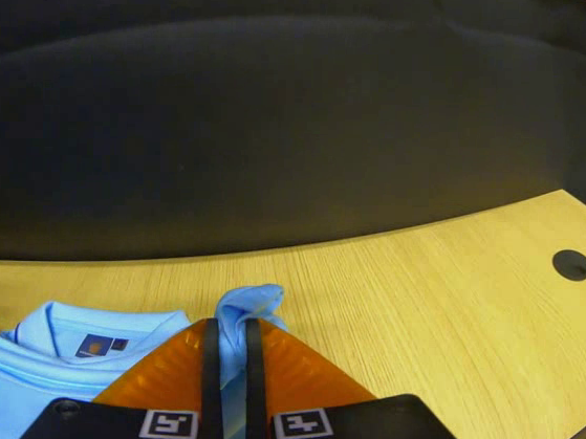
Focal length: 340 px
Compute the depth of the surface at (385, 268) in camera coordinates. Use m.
0.293

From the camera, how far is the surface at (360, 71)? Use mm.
196

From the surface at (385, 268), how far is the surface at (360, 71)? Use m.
0.188

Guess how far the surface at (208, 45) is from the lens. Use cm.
16.5

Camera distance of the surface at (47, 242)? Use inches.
10.5

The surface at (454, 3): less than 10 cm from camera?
No

